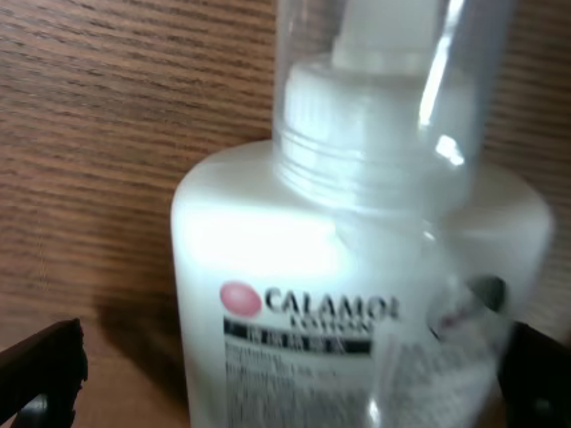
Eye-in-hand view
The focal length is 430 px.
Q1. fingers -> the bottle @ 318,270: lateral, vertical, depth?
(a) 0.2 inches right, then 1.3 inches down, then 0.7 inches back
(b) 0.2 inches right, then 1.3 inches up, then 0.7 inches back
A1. b

